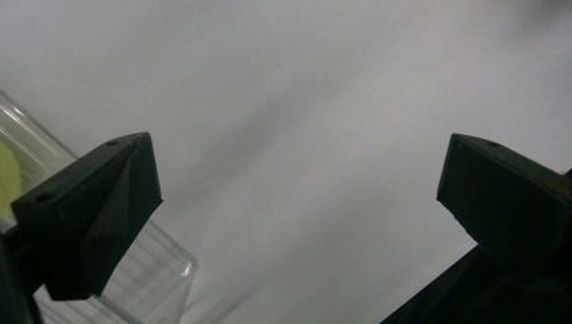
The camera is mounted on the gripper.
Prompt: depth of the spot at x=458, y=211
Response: About 8.8cm from the camera.

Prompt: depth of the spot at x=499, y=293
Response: About 22.3cm from the camera.

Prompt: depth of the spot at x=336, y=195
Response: About 19.7cm from the camera.

